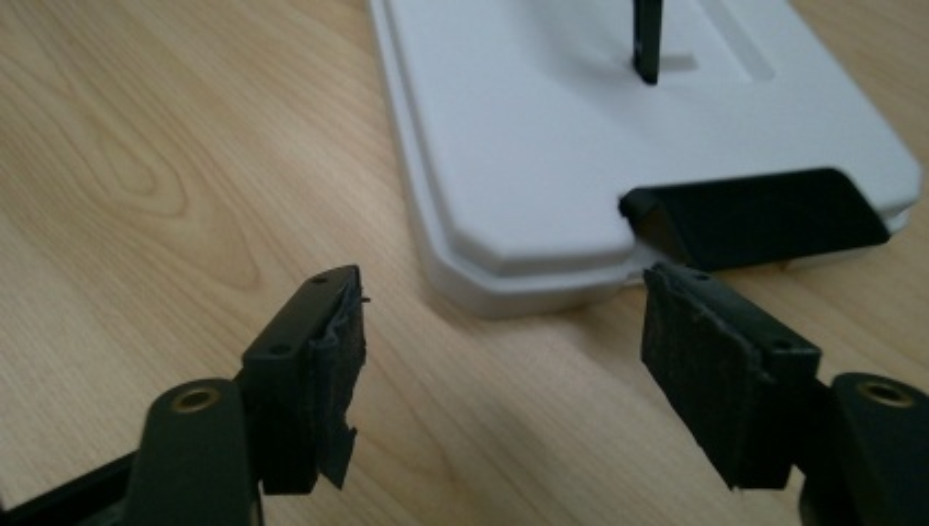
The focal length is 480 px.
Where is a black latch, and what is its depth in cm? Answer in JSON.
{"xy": [757, 215], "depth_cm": 13.1}
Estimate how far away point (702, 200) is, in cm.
13.1
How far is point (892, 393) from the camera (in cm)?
6.2
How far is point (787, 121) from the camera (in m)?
0.169
